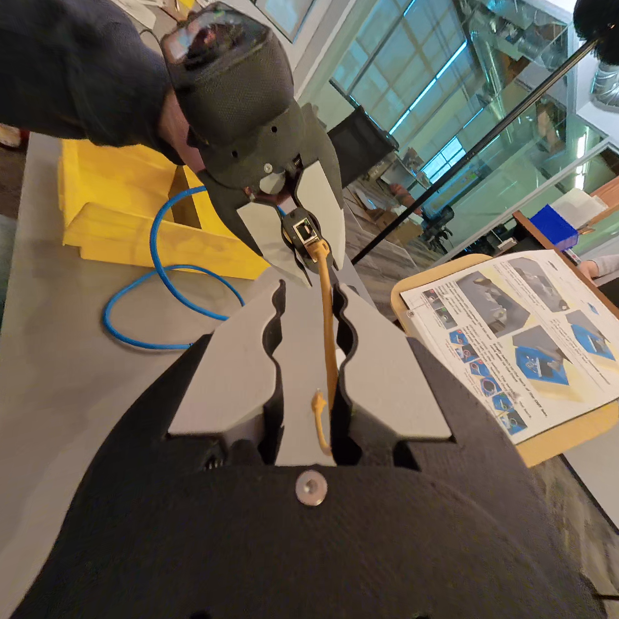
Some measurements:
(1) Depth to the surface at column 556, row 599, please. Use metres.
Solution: Around 0.039m.
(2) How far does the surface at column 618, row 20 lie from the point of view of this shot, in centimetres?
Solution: About 115.4cm.
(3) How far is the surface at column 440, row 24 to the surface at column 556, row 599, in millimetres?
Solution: Approximately 7209mm.
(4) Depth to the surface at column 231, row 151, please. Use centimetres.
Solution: About 17.0cm from the camera.
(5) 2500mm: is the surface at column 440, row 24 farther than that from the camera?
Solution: Yep.
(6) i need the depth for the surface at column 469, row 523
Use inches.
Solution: It's 1.8in away.
